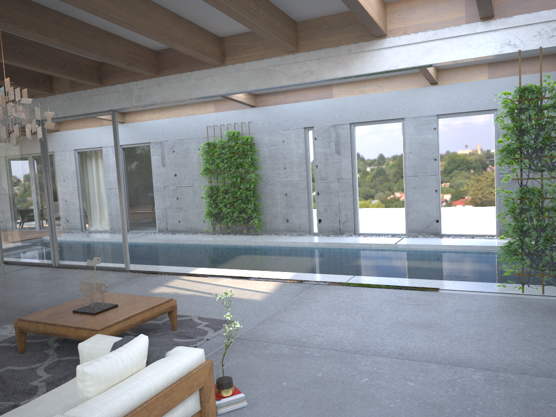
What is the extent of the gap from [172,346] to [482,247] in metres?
7.07

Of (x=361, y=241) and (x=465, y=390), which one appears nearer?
(x=465, y=390)

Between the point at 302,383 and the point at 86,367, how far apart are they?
1723 mm

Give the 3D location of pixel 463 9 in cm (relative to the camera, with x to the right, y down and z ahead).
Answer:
(208, -223, 540)

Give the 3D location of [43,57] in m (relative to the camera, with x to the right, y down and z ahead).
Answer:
(-3.38, -2.17, 6.94)

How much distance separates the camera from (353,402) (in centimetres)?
332

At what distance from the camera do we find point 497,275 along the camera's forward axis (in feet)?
22.2

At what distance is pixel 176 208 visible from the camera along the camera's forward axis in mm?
12890

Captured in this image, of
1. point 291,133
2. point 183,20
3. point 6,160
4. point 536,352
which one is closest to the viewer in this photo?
point 536,352

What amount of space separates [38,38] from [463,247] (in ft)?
24.5

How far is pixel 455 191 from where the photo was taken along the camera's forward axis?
9.77m

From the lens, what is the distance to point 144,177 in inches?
527

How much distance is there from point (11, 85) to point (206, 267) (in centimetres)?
435

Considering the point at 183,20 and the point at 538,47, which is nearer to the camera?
the point at 538,47

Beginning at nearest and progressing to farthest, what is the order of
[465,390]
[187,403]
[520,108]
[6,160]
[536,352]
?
[187,403] → [465,390] → [536,352] → [520,108] → [6,160]

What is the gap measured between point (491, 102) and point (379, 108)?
2160 mm

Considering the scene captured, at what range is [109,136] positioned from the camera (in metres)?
8.17

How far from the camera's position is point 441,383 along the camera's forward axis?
3516 mm

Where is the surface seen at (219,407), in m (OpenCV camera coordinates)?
(-0.40, 1.35, 3.26)

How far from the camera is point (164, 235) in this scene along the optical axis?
12652 mm

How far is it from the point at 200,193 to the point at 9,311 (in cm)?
673

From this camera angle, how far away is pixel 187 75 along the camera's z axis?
281 inches

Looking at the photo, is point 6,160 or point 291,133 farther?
point 291,133
